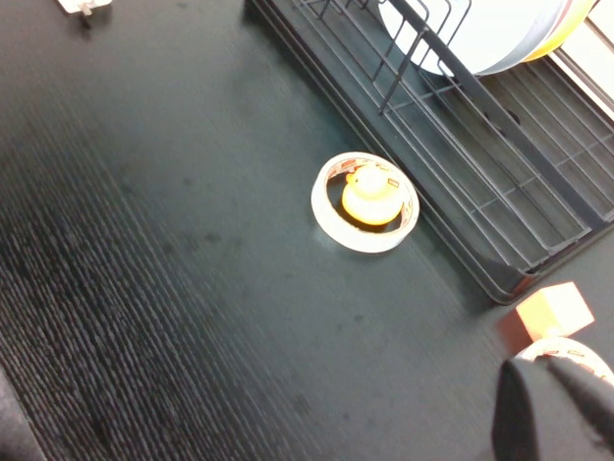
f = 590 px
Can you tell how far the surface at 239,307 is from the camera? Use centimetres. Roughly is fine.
44 cm

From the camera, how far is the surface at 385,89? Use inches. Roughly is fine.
23 in

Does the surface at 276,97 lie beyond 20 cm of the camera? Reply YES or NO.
YES

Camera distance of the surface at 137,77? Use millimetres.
516 mm

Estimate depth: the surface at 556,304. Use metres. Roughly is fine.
0.49 m

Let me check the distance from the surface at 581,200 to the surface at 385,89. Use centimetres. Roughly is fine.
23 cm

